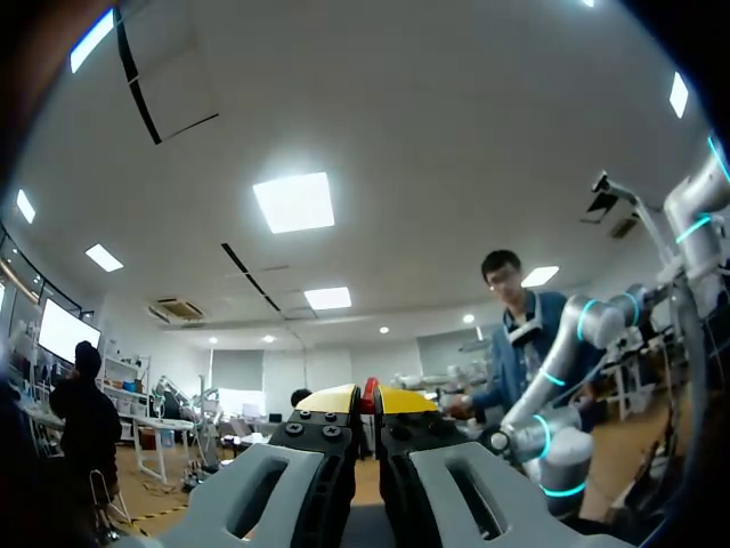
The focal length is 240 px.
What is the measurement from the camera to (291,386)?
4972 mm

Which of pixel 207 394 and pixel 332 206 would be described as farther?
pixel 207 394

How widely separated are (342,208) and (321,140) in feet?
2.222

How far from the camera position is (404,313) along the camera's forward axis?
412.9 cm

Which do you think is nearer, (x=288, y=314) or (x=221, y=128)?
(x=221, y=128)

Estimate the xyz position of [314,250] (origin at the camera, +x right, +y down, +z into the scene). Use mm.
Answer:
(-581, -327, 2442)

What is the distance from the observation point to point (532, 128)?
1.271 metres

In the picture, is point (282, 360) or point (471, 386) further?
point (282, 360)

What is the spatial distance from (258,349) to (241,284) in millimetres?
3244

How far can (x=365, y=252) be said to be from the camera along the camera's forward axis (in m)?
2.603

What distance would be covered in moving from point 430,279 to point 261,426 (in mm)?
4414

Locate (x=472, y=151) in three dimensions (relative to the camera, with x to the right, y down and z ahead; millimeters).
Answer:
(782, -1001, 1536)

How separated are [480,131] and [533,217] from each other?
1.463 meters

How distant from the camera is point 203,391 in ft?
7.202

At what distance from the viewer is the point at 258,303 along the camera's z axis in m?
3.331

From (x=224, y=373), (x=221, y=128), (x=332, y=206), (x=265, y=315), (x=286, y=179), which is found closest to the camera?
(x=221, y=128)

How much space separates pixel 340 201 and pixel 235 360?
5.317m

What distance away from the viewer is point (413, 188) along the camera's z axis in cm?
187.7

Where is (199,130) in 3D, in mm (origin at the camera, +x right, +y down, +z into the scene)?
(-1134, -1002, 1056)

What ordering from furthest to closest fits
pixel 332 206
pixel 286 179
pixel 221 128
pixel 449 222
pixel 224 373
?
1. pixel 224 373
2. pixel 449 222
3. pixel 332 206
4. pixel 286 179
5. pixel 221 128

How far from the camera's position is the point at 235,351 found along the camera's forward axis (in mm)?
5426

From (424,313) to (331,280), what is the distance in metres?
1.960

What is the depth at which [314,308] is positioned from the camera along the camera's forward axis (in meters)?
3.610
